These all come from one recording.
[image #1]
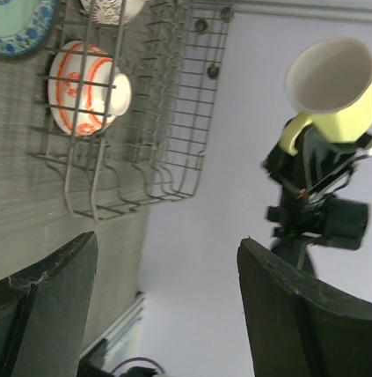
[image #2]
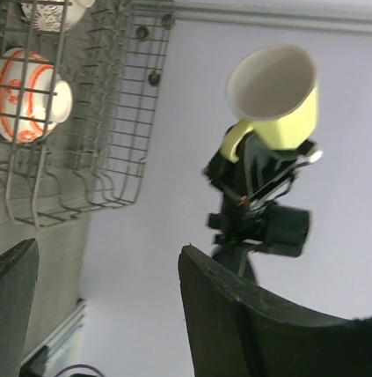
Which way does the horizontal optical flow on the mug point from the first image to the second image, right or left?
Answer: Left.
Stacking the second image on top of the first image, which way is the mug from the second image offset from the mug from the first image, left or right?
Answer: Left.
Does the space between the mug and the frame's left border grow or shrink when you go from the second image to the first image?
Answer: Grow.
